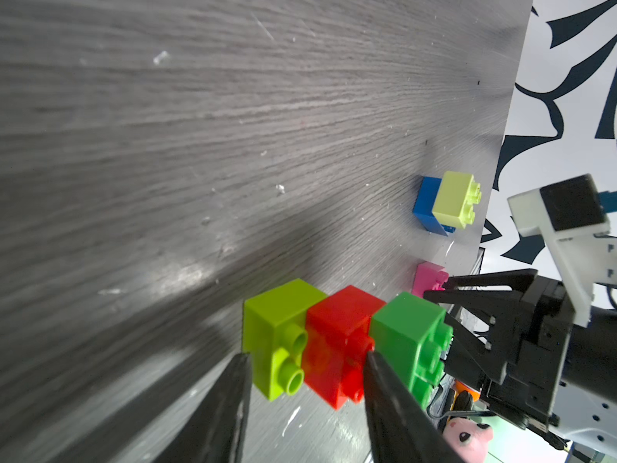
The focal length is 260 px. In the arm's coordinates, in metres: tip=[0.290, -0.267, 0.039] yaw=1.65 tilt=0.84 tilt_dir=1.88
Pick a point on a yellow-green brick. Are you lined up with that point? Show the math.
Yellow-green brick: at (278, 320)
Going straight down, the gripper lands at: (302, 368)
Gap right in the image ≈ -0.005 m
Gap up in the image ≈ 0.019 m
Image right, in the arm's axes = (cos(yaw), sin(yaw)) = (cos(1.65), sin(1.65)) = (-0.079, 0.997)
Image up, in the arm's axes = (-sin(yaw), cos(yaw)) = (-0.997, -0.079)
Move = gap right × image right + gap up × image up = -0.005 × (-0.079, 0.997) + 0.019 × (-0.997, -0.079) = (-0.019, -0.006) m
Target = tip + move = (0.290, -0.267) + (-0.019, -0.006) = (0.271, -0.273) m
Distance to move = √((-0.019)² + (-0.006)²) = 0.01992 m
Lined up (within 0.02 m)? 0.01992 < 0.02, so yes
